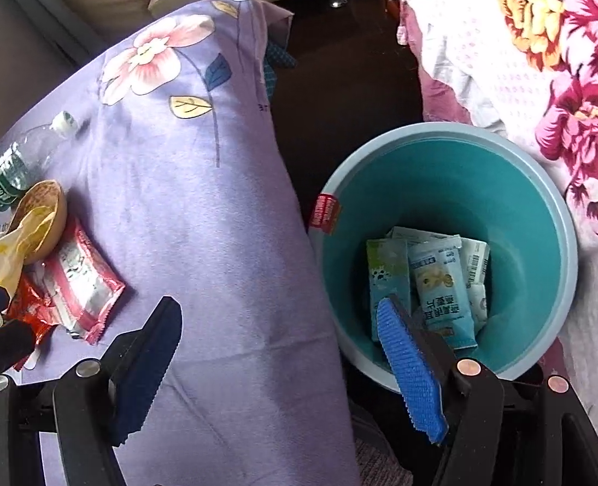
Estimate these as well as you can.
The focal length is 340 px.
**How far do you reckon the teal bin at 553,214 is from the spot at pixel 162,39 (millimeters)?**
467 millimeters

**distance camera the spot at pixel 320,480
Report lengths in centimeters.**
17.6 centimeters

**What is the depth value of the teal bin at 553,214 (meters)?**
0.226 meters

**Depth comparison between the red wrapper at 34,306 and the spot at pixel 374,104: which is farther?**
The spot at pixel 374,104

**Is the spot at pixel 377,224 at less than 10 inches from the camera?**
No

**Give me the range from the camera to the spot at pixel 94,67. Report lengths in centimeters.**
37.7 centimeters

